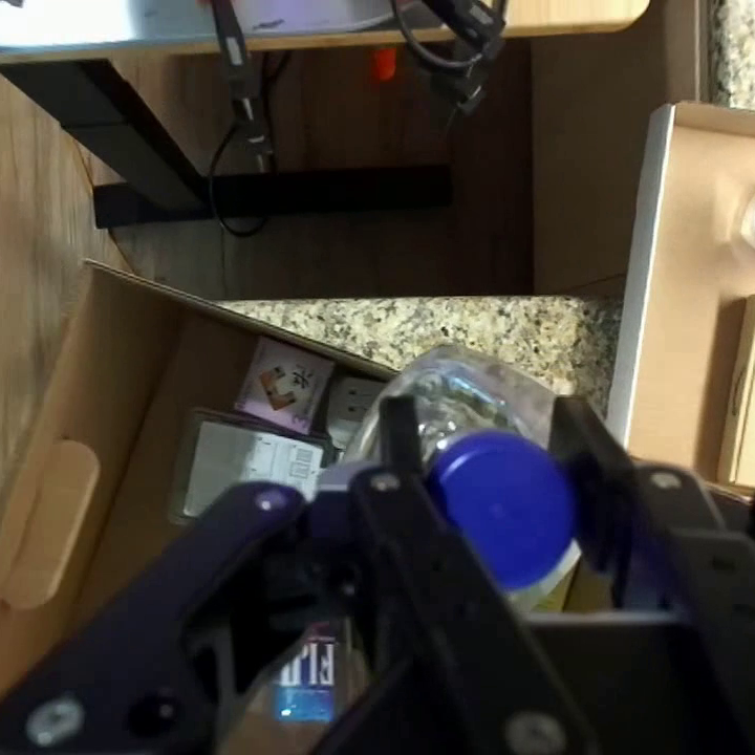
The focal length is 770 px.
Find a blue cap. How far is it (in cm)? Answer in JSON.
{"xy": [497, 483], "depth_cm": 14.6}
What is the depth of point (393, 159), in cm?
152.0
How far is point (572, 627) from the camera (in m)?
0.10
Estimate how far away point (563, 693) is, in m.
0.07
